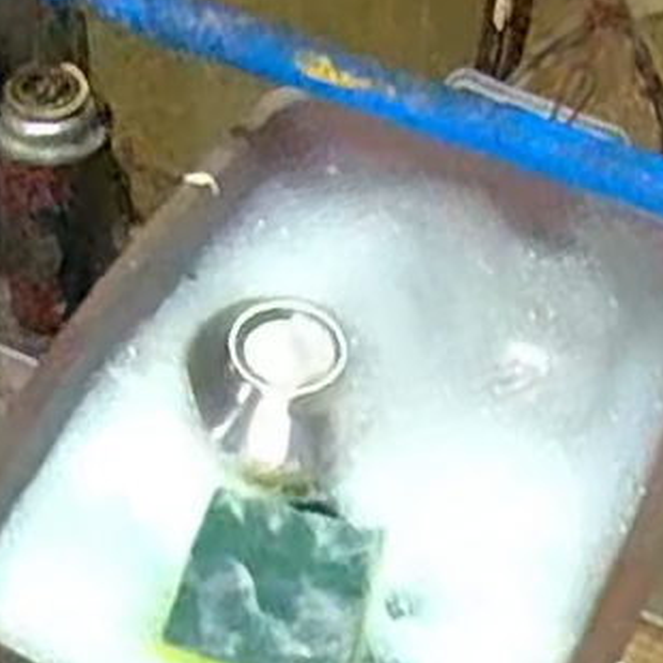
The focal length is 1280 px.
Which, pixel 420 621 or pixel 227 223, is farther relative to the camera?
pixel 227 223

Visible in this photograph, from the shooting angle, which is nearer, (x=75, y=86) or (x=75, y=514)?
(x=75, y=514)

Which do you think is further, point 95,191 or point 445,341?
point 95,191

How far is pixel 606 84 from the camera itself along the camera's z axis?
65.8 cm

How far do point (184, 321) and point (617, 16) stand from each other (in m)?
0.265

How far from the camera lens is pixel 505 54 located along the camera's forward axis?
66.6 centimetres

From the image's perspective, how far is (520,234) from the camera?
568 millimetres

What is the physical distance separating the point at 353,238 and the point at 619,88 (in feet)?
0.581

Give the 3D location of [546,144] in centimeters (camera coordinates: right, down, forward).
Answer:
(7.9, -6.9, 47.3)

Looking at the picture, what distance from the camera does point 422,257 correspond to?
0.574m

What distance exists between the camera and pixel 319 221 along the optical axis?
1.924 ft

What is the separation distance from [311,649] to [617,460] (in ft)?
0.476

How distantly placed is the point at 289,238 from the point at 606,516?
189mm

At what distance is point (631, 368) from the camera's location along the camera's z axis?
534 mm

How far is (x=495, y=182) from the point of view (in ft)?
1.895

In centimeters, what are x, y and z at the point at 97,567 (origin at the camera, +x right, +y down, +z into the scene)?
(-9.2, 9.3, 50.2)

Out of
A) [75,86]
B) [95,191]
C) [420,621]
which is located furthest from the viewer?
[95,191]

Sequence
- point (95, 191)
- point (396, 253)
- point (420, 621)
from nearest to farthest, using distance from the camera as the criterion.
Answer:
point (420, 621), point (396, 253), point (95, 191)

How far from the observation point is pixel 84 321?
1.756ft

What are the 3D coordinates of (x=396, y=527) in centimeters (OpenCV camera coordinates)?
(2.7, 8.1, 52.9)

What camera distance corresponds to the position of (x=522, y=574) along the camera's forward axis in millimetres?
504

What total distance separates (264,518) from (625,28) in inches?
12.23

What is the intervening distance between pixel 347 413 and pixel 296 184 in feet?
0.390
